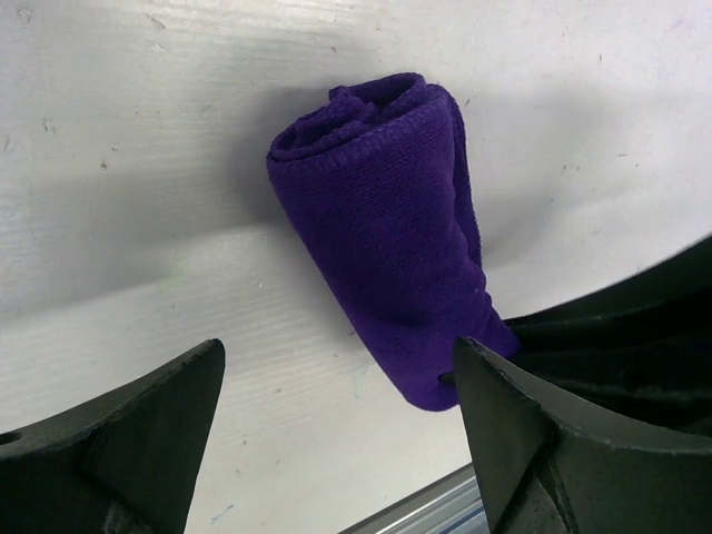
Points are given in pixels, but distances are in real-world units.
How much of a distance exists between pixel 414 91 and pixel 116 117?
99 mm

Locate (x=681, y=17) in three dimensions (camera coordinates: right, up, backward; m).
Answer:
(0.200, 0.159, -0.271)

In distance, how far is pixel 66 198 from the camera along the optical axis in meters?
0.144

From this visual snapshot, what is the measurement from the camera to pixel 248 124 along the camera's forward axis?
0.165 m

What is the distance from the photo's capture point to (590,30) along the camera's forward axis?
9.26 inches

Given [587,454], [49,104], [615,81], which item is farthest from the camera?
[615,81]

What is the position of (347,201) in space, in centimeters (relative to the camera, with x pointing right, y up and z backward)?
(-0.5, 2.2, -13.7)

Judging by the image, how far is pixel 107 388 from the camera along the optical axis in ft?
0.596

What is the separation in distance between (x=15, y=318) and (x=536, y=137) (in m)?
0.263

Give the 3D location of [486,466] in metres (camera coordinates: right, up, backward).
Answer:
(0.032, -0.051, -0.112)

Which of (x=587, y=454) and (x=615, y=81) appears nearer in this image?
(x=587, y=454)

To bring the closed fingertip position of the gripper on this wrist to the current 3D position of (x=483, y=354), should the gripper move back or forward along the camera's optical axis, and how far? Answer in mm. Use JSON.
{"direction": "back", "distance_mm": 26}

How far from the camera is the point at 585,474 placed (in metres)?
0.064

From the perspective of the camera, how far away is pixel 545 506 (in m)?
0.078

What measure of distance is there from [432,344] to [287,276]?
0.074 metres

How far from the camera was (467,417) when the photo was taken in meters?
0.131

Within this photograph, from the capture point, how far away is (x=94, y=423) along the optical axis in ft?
0.258

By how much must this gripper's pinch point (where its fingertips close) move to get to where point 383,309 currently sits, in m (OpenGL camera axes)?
(0.016, 0.009, -0.017)

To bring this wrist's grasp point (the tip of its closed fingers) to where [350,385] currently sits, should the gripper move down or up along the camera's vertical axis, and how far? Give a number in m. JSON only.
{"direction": "down", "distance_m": 0.045}

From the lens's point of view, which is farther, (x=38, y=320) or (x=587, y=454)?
(x=38, y=320)

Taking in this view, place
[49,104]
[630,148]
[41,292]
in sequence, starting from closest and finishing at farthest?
[49,104], [41,292], [630,148]

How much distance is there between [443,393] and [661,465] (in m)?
0.160

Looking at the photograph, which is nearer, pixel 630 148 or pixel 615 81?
pixel 615 81

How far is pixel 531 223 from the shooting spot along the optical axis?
0.929 ft

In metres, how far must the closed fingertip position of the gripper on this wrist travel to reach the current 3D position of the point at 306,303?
0.072

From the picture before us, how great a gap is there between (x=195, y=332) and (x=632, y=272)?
0.382 m

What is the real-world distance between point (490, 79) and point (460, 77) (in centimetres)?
2.0
